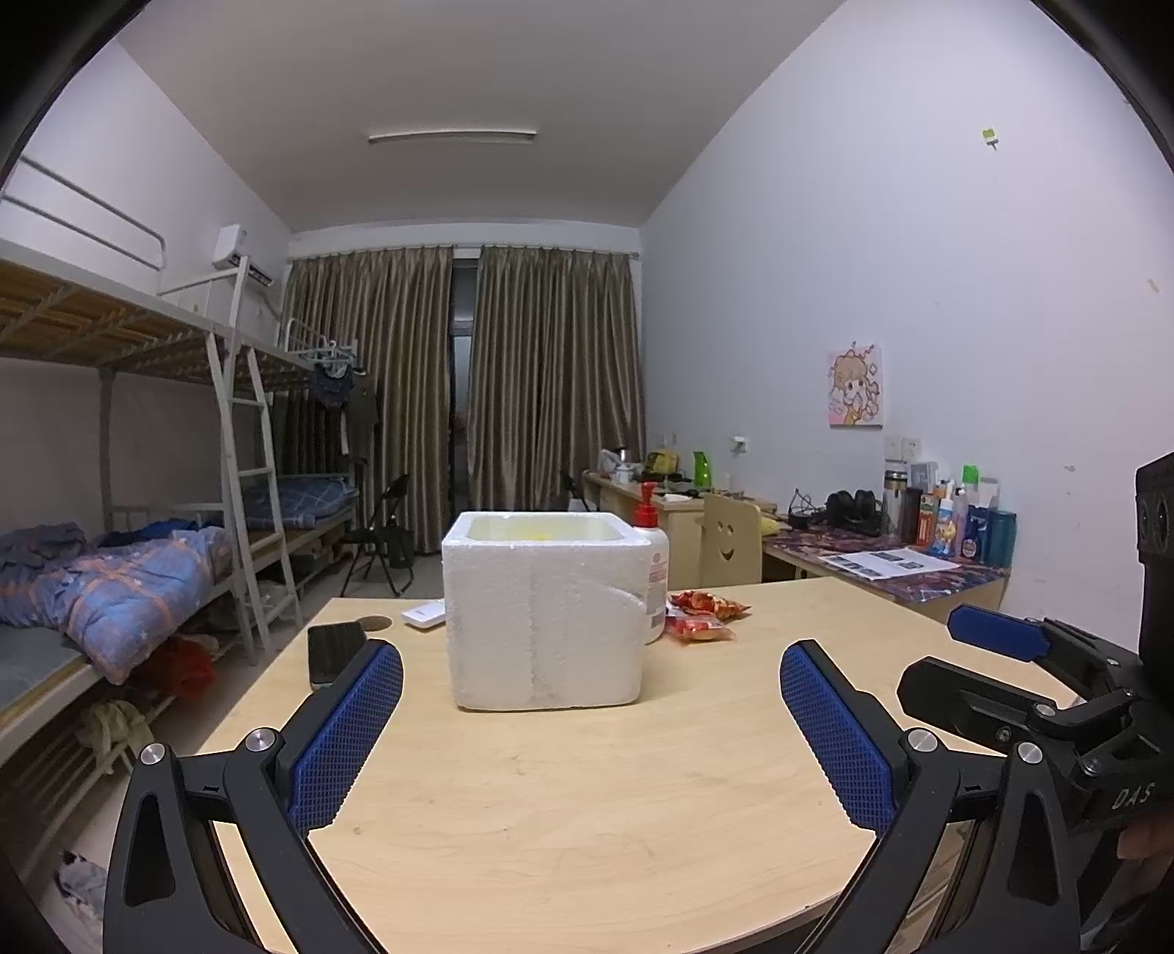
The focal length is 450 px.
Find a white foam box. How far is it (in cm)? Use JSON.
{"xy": [544, 594], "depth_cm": 37.0}
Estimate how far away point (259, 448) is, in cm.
301.5
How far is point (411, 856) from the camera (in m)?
0.201
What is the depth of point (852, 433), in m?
1.483
